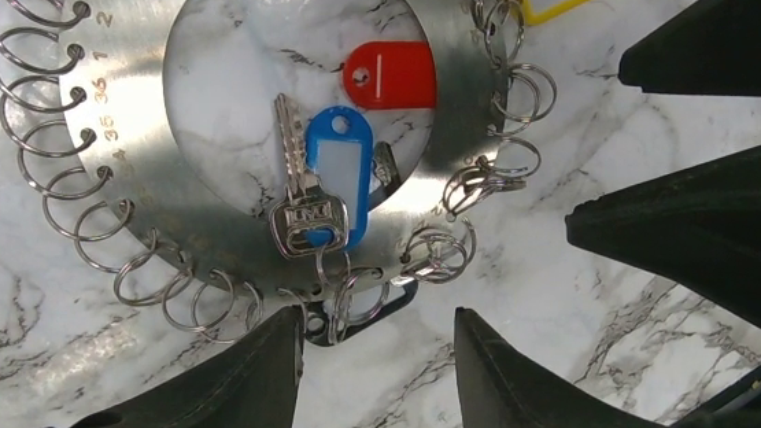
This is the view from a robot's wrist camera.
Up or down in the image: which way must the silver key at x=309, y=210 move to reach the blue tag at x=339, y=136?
Up.
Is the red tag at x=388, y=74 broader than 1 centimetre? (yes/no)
Yes.
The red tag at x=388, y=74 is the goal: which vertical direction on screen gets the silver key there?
Up.
